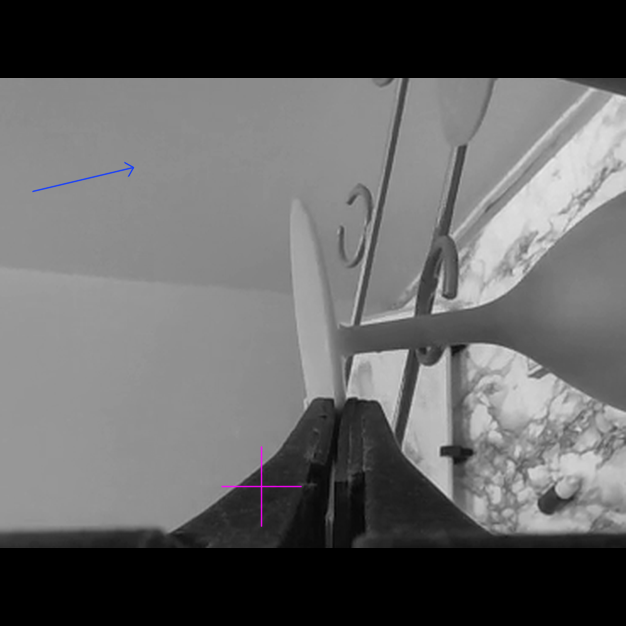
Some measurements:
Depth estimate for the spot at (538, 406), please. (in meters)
0.698 m
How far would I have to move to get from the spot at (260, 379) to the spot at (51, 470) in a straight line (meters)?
0.332 m
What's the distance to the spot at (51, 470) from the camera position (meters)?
0.977 m
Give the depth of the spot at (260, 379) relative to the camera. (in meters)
1.101 m
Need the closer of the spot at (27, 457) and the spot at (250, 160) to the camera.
The spot at (250, 160)
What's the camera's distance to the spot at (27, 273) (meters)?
1.075 m
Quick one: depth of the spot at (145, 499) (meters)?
0.991 m
